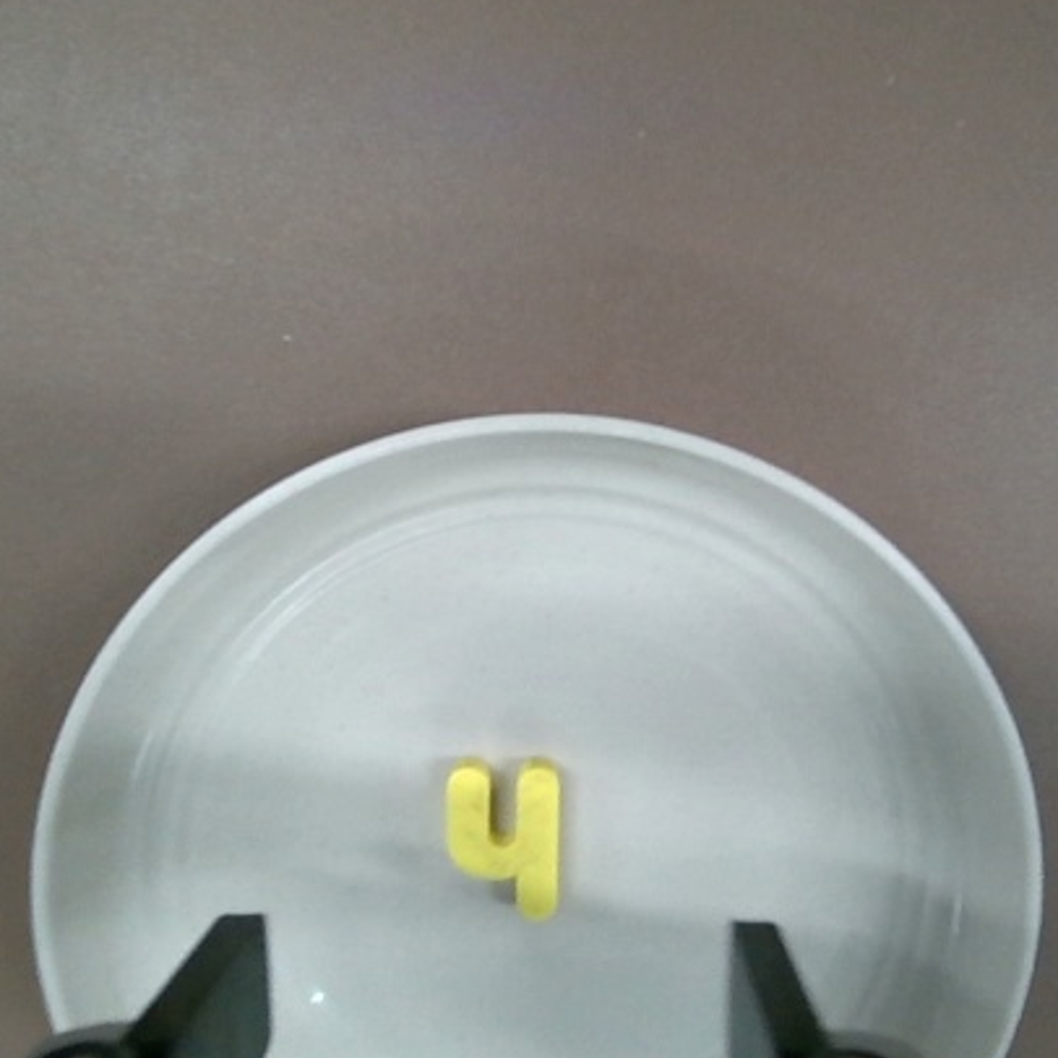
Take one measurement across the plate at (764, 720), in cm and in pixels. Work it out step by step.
Real size ~ 19.3 cm
Edge pixels: (40, 815), (1033, 815)
Size in pixels = 1033 - 40 = 993 px
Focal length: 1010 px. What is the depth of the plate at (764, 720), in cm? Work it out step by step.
Distance = focal length * real size / size in pixels = 1010 * 19.3 / 993 = 19.6 cm
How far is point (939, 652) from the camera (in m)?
0.196
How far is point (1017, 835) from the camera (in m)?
0.200
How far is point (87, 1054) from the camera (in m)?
0.123
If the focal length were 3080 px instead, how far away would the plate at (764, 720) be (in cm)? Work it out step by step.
Distance = focal length * real size / size in pixels = 3080 * 19.3 / 993 = 59.9 cm
